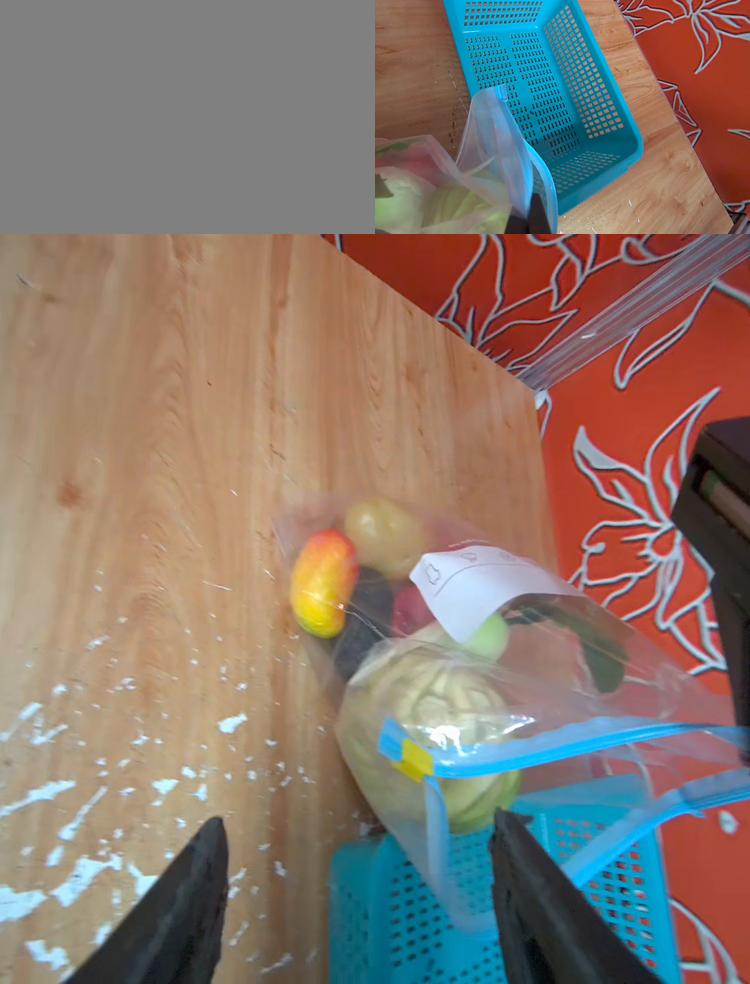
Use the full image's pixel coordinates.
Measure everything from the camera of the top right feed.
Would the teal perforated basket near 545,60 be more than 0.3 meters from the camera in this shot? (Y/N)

Y

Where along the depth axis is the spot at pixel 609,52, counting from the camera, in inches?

Looks like 23.5 inches.

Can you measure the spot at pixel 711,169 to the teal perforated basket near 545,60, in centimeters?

It's about 60.3 centimeters.

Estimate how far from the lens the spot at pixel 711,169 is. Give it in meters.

Looks like 0.739 meters.

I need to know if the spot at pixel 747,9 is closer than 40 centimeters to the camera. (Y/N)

N

